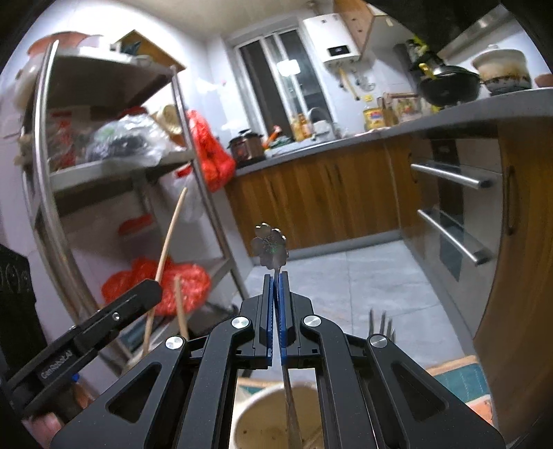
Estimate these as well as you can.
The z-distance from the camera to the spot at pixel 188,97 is 1.304 meters.
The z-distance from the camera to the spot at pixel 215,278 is 0.685 meters.
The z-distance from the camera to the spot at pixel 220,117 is 1.693 meters.
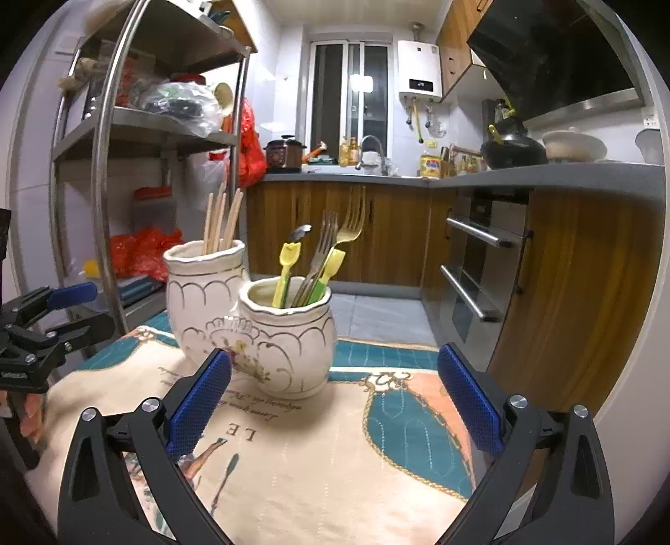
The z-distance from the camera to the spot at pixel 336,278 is 1.710 meters.
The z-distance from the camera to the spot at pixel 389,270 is 1.639 meters.
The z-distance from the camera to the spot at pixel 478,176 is 0.671 meters.
